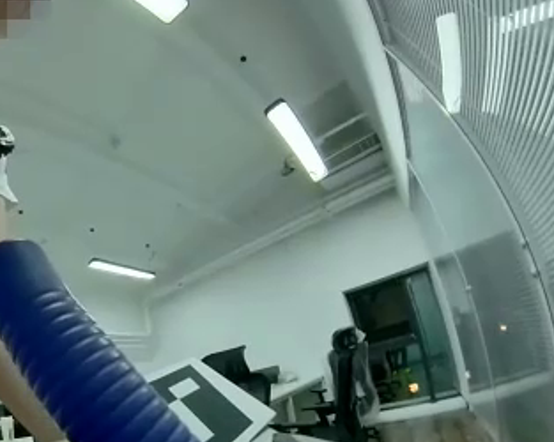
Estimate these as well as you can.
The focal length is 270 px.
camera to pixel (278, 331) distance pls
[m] 4.19
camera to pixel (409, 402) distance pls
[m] 3.38
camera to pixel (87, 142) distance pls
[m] 2.66
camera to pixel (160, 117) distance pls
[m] 2.93
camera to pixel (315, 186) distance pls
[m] 4.55
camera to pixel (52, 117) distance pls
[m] 2.23
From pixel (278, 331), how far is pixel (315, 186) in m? 2.40
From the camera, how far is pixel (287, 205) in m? 4.72
